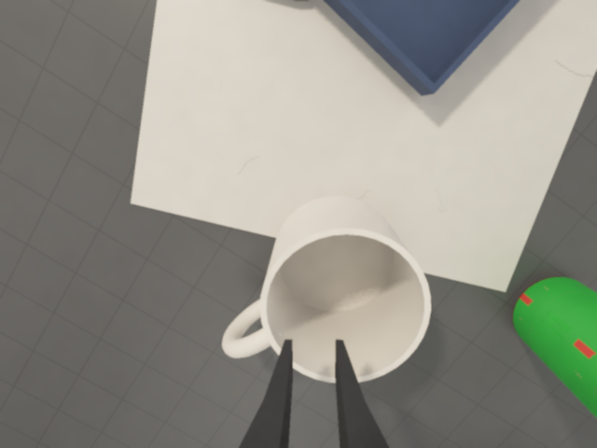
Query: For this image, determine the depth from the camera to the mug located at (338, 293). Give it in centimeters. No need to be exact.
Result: Approximately 27 centimetres.
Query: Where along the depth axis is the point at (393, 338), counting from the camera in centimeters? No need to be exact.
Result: Approximately 22 centimetres.
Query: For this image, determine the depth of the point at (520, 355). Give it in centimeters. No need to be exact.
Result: Approximately 29 centimetres.
